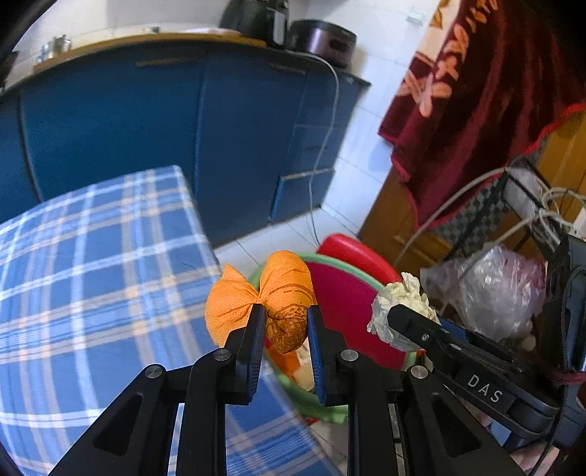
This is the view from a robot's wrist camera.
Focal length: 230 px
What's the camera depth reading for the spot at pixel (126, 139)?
Close to 40.2 cm.

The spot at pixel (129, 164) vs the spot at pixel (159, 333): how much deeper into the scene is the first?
Something like 29.5 cm.

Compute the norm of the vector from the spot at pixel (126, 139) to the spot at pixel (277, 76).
approx 47.4 cm

